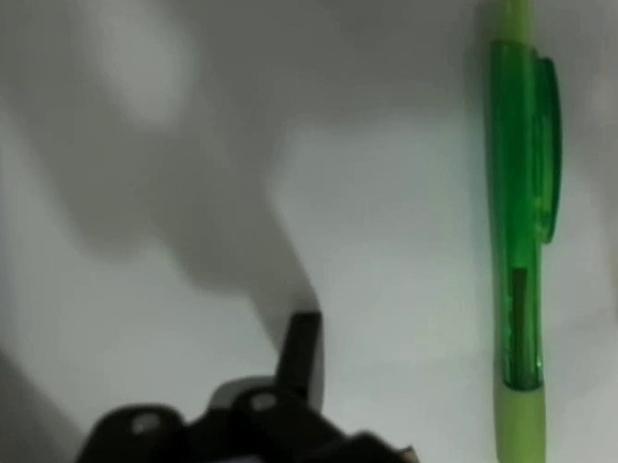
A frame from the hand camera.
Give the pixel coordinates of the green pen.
(519, 210)
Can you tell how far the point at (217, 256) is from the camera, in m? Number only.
0.156
